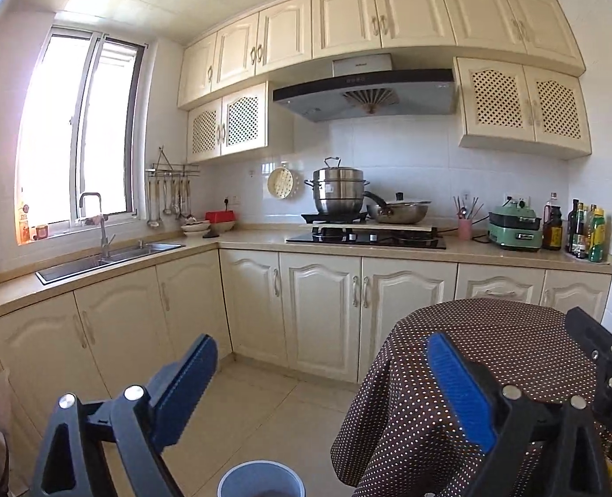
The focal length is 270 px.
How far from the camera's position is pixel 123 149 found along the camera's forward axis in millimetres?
1495

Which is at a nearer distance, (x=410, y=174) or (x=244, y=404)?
(x=244, y=404)

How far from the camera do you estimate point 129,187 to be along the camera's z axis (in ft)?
5.089

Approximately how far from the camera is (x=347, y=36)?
1.088m

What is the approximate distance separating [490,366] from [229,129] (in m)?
1.830

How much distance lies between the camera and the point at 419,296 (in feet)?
3.427

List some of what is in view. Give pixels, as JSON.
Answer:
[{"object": "blue bucket", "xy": [229, 493]}, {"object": "sink", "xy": [98, 261]}]

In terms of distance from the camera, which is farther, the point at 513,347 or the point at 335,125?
the point at 335,125

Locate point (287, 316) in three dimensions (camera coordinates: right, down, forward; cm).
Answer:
(-9.4, 34.7, 136.2)

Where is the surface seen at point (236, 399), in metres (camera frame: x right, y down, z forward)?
(-0.384, 0.797, 1.260)

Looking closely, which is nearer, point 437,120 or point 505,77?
point 505,77

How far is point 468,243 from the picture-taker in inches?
45.22

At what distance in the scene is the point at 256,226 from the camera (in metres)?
2.028

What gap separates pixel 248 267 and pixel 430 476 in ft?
4.132

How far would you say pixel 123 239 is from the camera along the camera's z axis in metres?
1.429

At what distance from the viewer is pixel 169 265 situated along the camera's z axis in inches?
46.52

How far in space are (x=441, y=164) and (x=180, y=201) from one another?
5.824 ft
